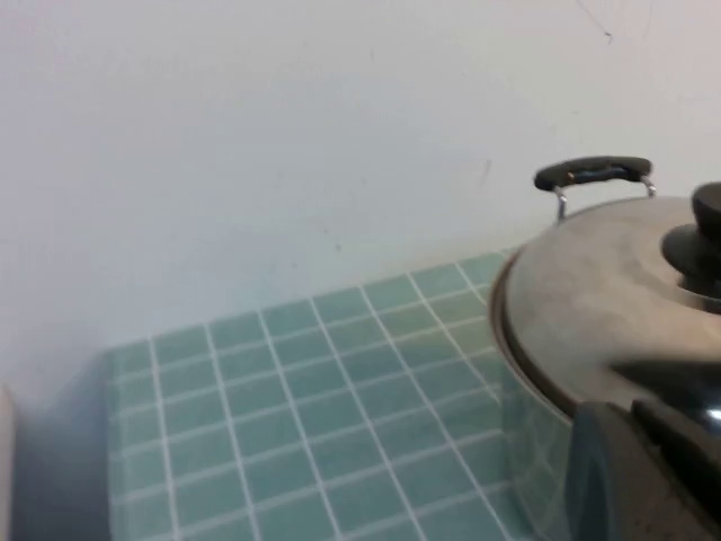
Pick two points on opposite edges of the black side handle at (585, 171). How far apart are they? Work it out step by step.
Physical size ≈ 9.1 cm
Edge pixels: (535, 177), (651, 165)
Size in the image = sqrt((651 - 535)^2 + (177 - 165)^2) = 117 px
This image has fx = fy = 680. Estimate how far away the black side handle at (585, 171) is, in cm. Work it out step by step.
Depth = focal length * physical size / size in the image = 680 * 9.1 / 117 = 52.9 cm
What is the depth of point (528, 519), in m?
0.433
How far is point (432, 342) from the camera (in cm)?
58.9
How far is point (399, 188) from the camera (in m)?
0.621
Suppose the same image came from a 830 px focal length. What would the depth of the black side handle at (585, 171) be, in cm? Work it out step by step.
Depth = focal length * physical size / size in the image = 830 * 9.1 / 117 = 64.6 cm
